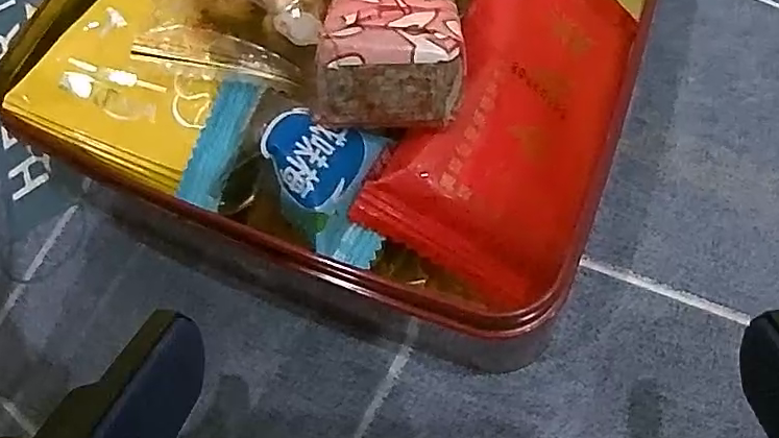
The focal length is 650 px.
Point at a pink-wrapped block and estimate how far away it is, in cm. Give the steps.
Position in the image: (387, 48)
Opposite edges: (316, 50), (464, 50)
Size in the image = 464 - 316 = 148 px
Physical size ~ 3.2 cm
Depth = focal length * physical size / size in the image = 650 * 3.2 / 148 = 14.1 cm
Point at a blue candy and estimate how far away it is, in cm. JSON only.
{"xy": [319, 168], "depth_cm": 14.2}
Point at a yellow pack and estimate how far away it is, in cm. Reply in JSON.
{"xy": [100, 69], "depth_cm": 15.7}
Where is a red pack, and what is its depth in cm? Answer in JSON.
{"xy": [528, 100], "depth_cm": 16.5}
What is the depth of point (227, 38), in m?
0.160
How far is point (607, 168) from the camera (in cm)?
13.9
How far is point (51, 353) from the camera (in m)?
0.162
